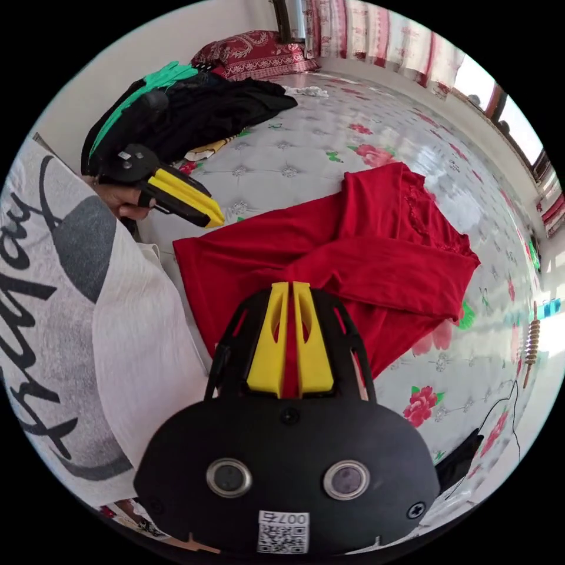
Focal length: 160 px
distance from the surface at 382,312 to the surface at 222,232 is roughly 376 mm
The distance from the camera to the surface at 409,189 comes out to 356 mm.
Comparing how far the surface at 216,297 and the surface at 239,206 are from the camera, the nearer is the surface at 216,297.
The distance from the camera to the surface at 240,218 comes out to 363 mm.
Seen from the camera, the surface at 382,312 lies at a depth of 287 mm.
